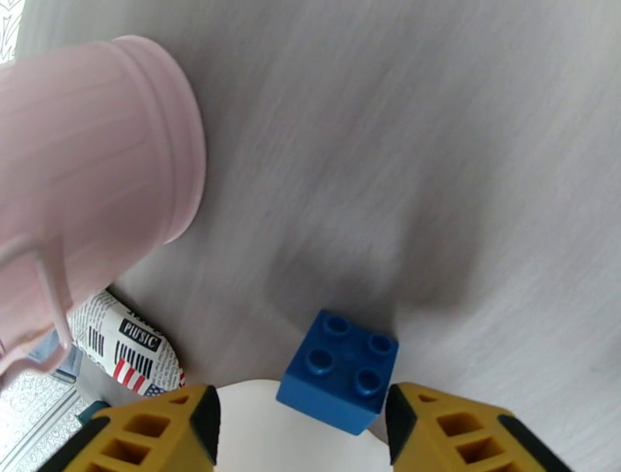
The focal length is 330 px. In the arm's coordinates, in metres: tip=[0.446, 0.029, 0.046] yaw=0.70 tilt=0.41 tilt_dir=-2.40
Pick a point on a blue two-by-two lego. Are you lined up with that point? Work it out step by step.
Blue two-by-two lego: at (339, 379)
Where the gripper would land: (315, 403)
Error right in the image ≈ 0.006 m
Error up in the image ≈ 0.010 m
Image right, in the arm's axes = (cos(yaw), sin(yaw)) = (cos(0.70), sin(0.70)) = (0.765, 0.644)
Image up, in the arm's axes = (-sin(yaw), cos(yaw)) = (-0.644, 0.765)
Move = error right * image right + error up * image up = 0.006 * (0.765, 0.644) + 0.010 * (-0.644, 0.765) = (-0.002, 0.012) m
New position = tip + move = (0.446, 0.029) + (-0.002, 0.012) = (0.444, 0.041) m
Distance to move = sqrt((-0.002)^2 + 0.012^2) = 0.012 m
Lined up (within 0.02 m)? 0.012 < 0.02, so yes
